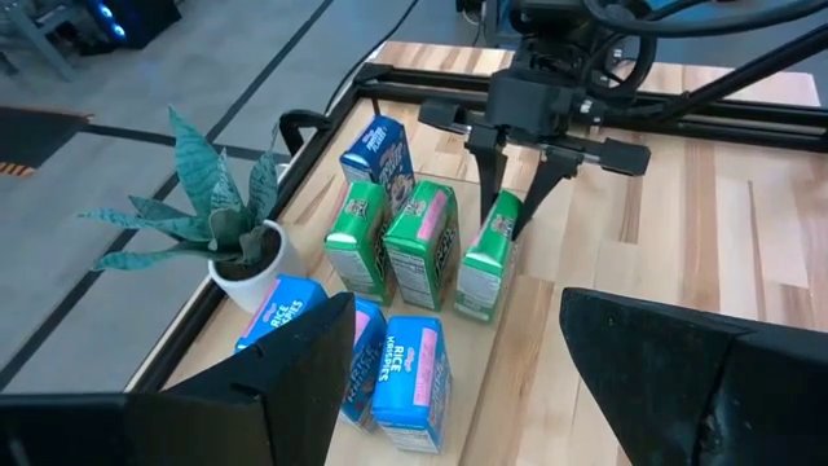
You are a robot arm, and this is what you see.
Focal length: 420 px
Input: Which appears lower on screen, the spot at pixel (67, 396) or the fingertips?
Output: The spot at pixel (67, 396)
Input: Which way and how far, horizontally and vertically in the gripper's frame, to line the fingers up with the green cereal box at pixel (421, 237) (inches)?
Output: Left: 0.3 inches, down: 2.7 inches
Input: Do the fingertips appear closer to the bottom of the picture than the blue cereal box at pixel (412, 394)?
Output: No
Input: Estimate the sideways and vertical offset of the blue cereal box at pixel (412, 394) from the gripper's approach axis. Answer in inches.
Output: Left: 0.6 inches, down: 5.6 inches
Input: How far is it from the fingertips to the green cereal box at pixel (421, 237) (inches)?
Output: 10.1 inches
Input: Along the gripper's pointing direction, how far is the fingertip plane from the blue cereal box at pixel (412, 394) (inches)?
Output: 5.3 inches
